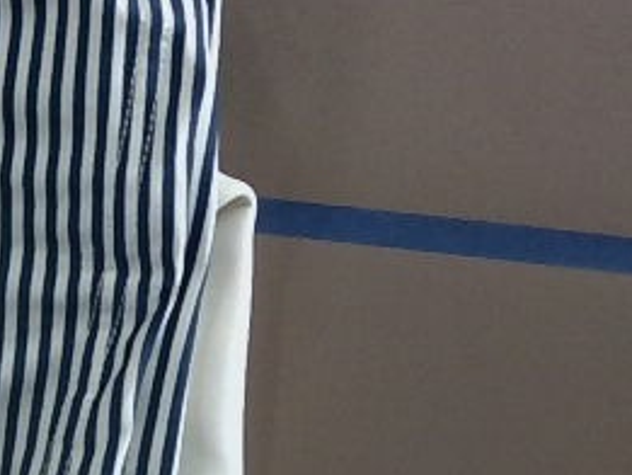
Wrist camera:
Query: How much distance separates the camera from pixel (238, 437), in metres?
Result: 0.296
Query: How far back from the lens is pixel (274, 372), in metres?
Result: 0.305
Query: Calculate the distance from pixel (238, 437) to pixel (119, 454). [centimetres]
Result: 3.2
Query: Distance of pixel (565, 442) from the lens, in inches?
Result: 12.5
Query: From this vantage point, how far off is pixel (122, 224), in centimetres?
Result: 28.1
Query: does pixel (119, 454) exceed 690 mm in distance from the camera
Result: no
